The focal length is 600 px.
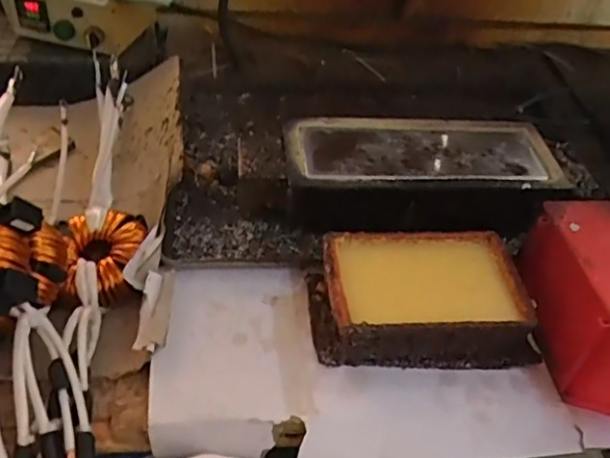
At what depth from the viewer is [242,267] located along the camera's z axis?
0.687 m

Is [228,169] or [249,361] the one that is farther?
[228,169]

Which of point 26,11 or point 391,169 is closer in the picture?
point 391,169

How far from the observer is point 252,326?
63.9 cm

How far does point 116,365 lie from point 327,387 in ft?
0.711

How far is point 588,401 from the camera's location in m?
0.567

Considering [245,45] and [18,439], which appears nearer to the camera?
[18,439]

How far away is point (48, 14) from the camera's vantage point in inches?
37.18

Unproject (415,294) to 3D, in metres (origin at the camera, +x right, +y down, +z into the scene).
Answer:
(0.119, 0.071, 0.649)

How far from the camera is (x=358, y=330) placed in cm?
56.4

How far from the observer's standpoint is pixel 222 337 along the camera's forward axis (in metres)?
0.625

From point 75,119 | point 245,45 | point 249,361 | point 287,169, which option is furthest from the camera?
point 245,45

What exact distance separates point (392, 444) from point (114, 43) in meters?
0.737

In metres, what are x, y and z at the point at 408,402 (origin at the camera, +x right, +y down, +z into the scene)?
(0.100, 0.168, 0.583)

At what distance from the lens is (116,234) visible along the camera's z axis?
688 millimetres

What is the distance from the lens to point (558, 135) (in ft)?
3.240

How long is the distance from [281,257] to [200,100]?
0.381 m

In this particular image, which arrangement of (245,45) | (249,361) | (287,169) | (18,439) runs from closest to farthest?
(18,439) → (249,361) → (287,169) → (245,45)

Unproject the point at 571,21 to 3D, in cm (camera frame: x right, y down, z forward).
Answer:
(65.2, -50.8, 147.6)

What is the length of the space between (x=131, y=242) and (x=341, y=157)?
0.272 m

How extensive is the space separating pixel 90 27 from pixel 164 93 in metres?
0.181

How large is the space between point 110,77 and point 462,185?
494 mm

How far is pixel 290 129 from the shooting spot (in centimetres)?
78.3
